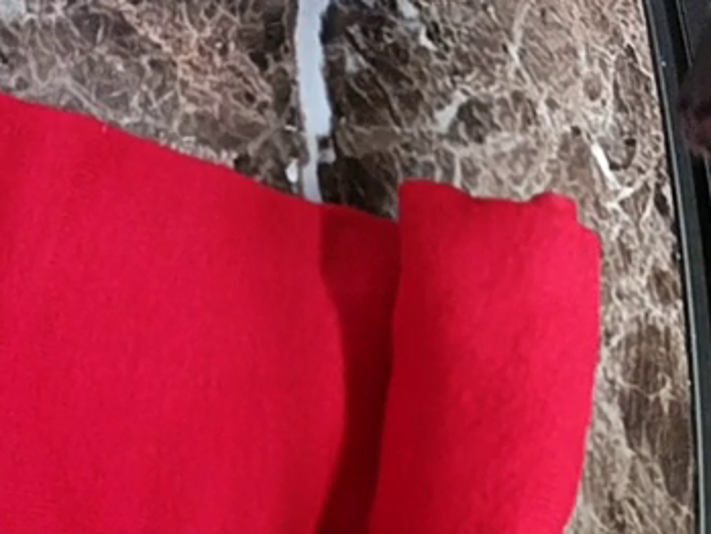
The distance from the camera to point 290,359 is 9.8cm.
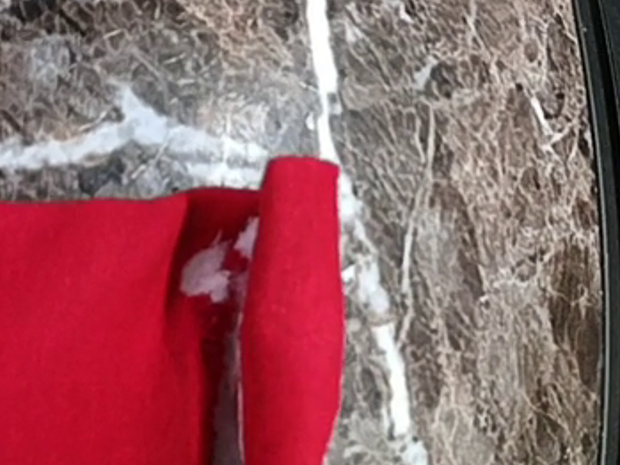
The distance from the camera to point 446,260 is 13.5cm.
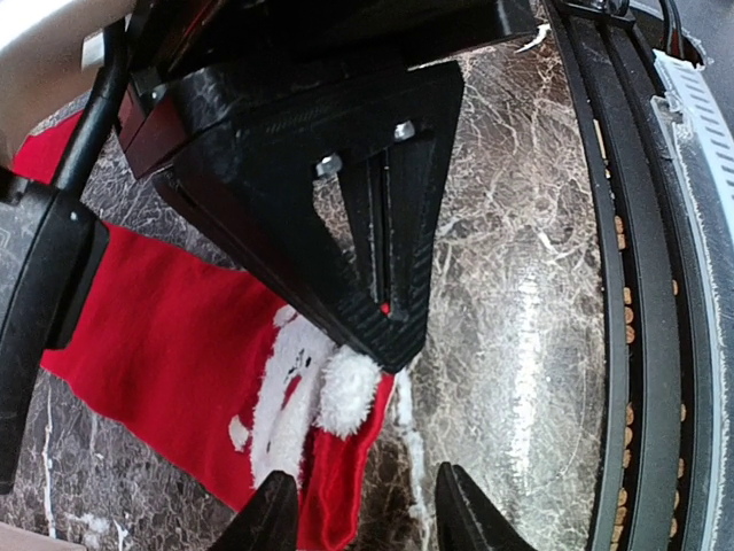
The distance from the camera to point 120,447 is 13.5cm.
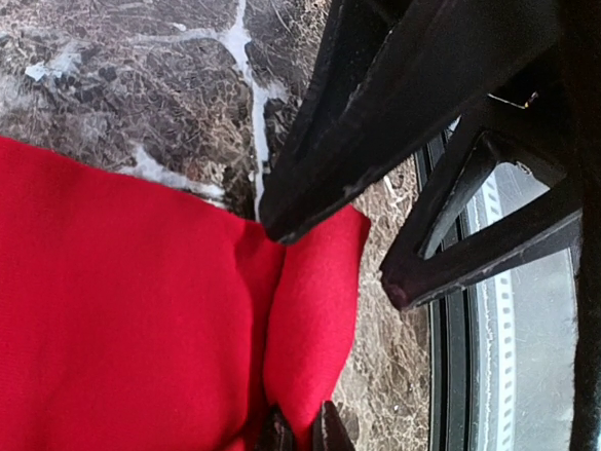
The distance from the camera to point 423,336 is 15.5cm.
